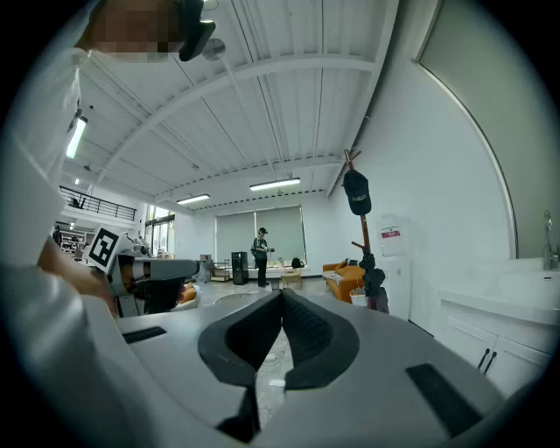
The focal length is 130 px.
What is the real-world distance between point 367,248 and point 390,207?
120.0cm

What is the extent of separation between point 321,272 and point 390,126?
4.105 meters

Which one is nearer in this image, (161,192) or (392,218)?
(392,218)

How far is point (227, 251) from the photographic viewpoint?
474.4 centimetres

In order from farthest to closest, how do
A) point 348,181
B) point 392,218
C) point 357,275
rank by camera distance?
1. point 357,275
2. point 392,218
3. point 348,181

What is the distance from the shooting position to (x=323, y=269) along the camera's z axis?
333.7 centimetres

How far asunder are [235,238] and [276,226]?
162.0cm

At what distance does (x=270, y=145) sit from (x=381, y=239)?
7.571 feet

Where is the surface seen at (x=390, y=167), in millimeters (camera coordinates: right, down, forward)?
(1336, -693, 1292)

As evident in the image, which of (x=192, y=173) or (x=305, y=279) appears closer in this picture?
(x=192, y=173)

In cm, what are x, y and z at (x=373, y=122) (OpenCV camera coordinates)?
(128.3, -142.6, 138.1)

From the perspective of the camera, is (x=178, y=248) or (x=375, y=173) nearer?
(x=375, y=173)

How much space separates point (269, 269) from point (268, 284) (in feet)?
2.044

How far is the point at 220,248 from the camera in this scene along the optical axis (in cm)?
478.8

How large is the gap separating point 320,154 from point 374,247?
2119 mm

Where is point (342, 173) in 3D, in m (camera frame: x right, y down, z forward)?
(1.509, -1.255, 3.041)

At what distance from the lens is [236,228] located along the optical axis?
4.823 m

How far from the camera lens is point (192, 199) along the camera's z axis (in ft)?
10.675

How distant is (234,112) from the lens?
1.483 m

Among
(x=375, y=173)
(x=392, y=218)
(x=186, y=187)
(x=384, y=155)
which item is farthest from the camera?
(x=186, y=187)

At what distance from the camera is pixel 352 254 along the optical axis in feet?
9.581

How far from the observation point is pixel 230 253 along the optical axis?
186.01 inches

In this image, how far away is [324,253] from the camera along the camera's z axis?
4.212 metres
